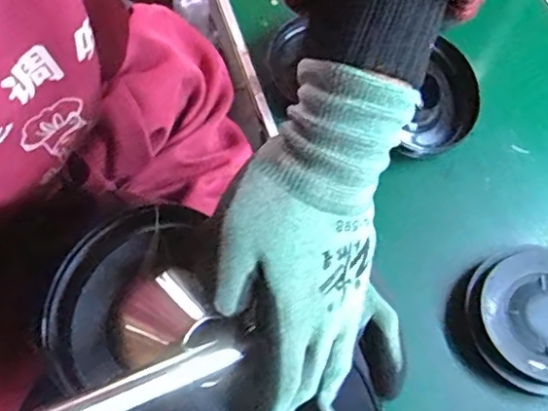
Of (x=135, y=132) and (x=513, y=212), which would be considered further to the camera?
(x=513, y=212)

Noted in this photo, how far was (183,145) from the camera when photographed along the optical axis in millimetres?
450

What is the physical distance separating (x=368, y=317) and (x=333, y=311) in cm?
3.6

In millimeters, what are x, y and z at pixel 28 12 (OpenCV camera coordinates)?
(-96, -76, 223)

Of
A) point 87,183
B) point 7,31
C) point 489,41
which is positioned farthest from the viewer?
point 489,41

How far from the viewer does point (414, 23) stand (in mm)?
244

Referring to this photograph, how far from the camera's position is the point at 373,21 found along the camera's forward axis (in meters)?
0.239

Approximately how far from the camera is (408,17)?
24.1 centimetres

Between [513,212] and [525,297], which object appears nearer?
[525,297]

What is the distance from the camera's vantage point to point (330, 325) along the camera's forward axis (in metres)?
0.282

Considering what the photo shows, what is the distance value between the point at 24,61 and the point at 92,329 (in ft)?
0.459

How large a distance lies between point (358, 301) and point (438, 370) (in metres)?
0.228

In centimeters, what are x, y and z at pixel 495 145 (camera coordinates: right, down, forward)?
(21.1, -5.7, 57.0)

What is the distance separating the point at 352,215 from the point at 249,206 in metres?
0.051

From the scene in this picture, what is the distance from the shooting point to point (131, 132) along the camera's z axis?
1.324ft

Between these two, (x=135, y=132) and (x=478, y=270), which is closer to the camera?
(x=135, y=132)

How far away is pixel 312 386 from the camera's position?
0.961 ft

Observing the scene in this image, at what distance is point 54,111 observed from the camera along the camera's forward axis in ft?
0.913

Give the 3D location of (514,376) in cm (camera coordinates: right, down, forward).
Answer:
(18.9, 13.5, 46.7)

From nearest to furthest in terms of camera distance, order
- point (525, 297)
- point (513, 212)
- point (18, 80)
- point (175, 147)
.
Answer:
point (18, 80) → point (175, 147) → point (525, 297) → point (513, 212)

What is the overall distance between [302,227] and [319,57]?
0.073m

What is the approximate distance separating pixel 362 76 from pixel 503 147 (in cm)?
37.5

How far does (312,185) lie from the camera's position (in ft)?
0.830
